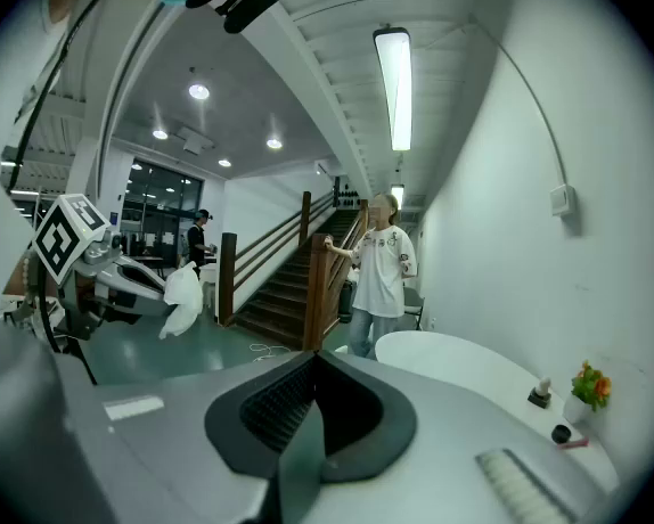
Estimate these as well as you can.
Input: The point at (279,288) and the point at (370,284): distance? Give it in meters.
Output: 1.70 m
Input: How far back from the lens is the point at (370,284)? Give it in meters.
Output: 1.22 m
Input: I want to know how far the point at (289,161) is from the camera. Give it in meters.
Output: 5.69 m
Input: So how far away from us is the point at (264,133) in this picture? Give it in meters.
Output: 4.25 m
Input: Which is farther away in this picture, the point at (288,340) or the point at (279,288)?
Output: The point at (279,288)
